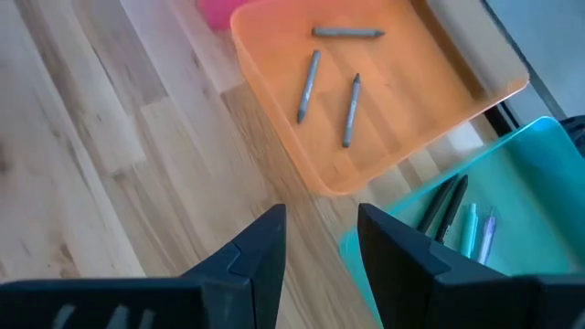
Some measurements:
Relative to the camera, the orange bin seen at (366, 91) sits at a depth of 33.9 centimetres.
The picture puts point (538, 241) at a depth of 33.7 centimetres.
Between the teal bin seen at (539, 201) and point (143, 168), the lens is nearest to point (143, 168).
